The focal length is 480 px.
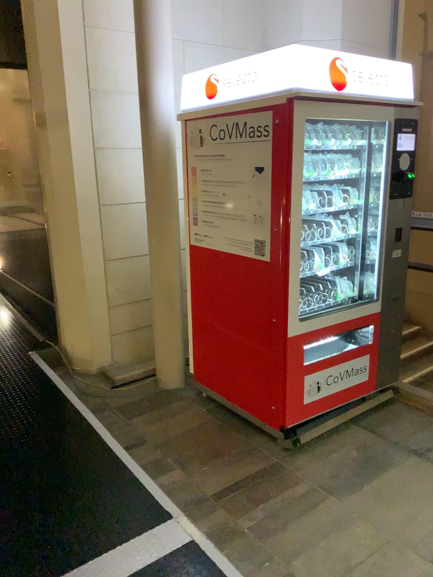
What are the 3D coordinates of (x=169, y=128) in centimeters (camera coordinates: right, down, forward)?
(-28, -93, 291)

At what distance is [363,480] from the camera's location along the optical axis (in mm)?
2367

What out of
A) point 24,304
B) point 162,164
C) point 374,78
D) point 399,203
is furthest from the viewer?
point 24,304

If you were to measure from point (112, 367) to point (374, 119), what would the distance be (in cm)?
250

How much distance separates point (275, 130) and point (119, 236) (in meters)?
1.68

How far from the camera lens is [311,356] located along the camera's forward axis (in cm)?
277

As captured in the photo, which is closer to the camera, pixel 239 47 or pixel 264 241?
pixel 264 241

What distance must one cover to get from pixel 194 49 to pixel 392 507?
10.8ft

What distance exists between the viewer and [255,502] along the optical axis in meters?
2.24

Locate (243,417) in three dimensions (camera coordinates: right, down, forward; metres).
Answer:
(0.17, 0.83, 2.94)

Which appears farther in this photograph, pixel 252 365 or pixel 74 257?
pixel 74 257

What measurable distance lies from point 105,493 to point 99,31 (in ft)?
9.36

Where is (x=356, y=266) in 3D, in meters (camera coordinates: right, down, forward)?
(1.12, -0.13, 3.82)

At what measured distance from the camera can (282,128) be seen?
88.4 inches

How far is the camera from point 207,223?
2865 millimetres

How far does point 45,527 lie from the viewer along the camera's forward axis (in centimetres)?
204

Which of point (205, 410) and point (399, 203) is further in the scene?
point (205, 410)

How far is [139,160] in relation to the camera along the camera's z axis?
11.3ft

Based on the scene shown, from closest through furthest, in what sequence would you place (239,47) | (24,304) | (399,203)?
(399,203) < (239,47) < (24,304)

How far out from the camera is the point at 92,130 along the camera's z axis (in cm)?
330

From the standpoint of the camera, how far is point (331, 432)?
278cm

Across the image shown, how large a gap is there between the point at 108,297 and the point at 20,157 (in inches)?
61.4

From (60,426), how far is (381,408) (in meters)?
1.96
